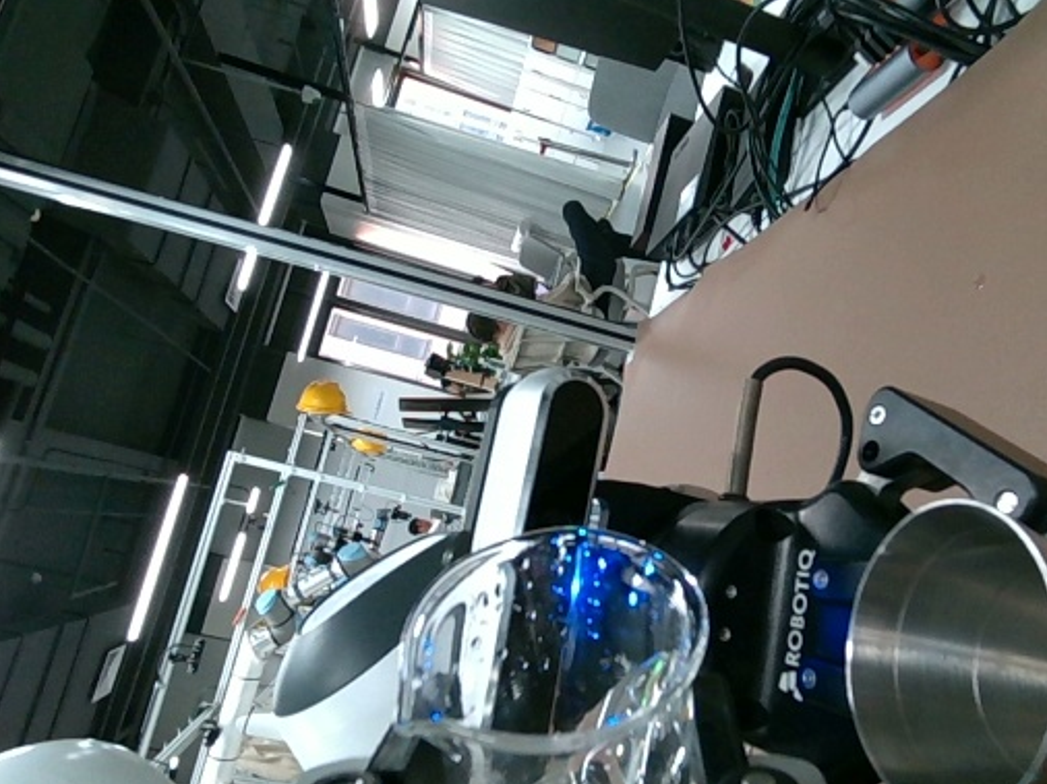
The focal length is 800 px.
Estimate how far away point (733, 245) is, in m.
1.046
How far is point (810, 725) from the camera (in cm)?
22.6
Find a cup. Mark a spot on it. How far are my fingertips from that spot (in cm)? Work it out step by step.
Where the fingertips would meet: at (572, 710), depth ≈ 16.4 cm
Cup: at (553, 652), depth ≈ 15.7 cm
Ahead = object depth - fingertip depth = 15.7 - 16.4 = -0.7 cm
Right of the fingertips ≈ -0.3 cm
Down from the fingertips ≈ -1.4 cm
Straight-line distance = √(ahead² + right² + down²) = √((-0.7)² + (-0.3)² + (-1.4)²) = 1.6 cm
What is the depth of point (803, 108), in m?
0.880
